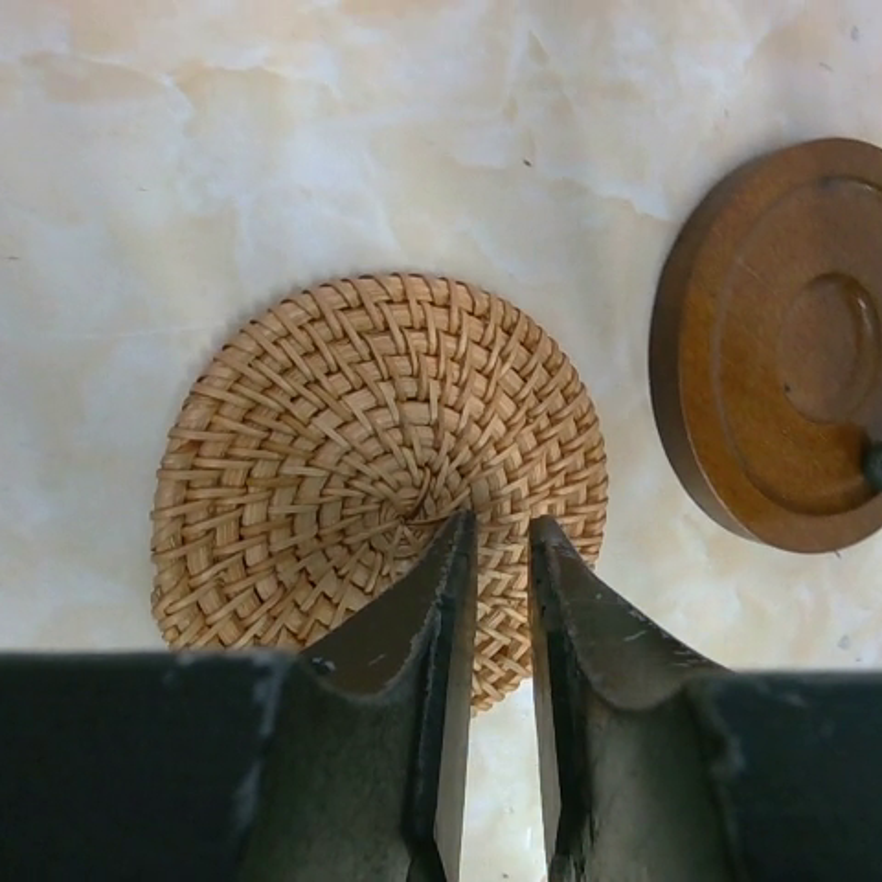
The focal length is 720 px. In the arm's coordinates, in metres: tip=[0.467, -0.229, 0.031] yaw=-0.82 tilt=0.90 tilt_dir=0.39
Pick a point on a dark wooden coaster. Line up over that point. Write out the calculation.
Dark wooden coaster: at (811, 340)
Going straight down, the gripper lands at: (488, 528)
Gap right in the picture ~ 0.092 m
Gap up in the picture ~ 0.043 m
Picture right, in the arm's axes = (cos(yaw), sin(yaw)) = (cos(-0.82), sin(-0.82)) = (0.682, -0.731)
Picture up, in the arm's axes = (-sin(yaw), cos(yaw)) = (0.731, 0.682)
Move = gap right * picture right + gap up * picture up = 0.092 * (0.682, -0.731) + 0.043 * (0.731, 0.682) = (0.094, -0.038) m
New position = tip + move = (0.467, -0.229) + (0.094, -0.038) = (0.561, -0.267) m
Distance to move = sqrt(0.094**2 + (-0.038)**2) = 0.101 m
Lined up before the move (within 0.02 m)? 0.101 >= 0.02, so no
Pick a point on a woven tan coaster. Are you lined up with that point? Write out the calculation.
Woven tan coaster: at (344, 441)
Going straight down, the gripper lands at: (488, 528)
Gap right in the picture ~ -0.031 m
Gap up in the picture ~ 0.019 m
Picture right, in the arm's axes = (cos(yaw), sin(yaw)) = (cos(-0.82), sin(-0.82)) = (0.682, -0.731)
Picture up, in the arm's axes = (-sin(yaw), cos(yaw)) = (0.731, 0.682)
Move = gap right * picture right + gap up * picture up = -0.031 * (0.682, -0.731) + 0.019 * (0.731, 0.682) = (-0.007, 0.036) m
New position = tip + move = (0.467, -0.229) + (-0.007, 0.036) = (0.460, -0.193) m
Distance to move = sqrt((-0.007)**2 + 0.036**2) = 0.037 m
Lined up (within 0.02 m)? 0.037 >= 0.02, so no
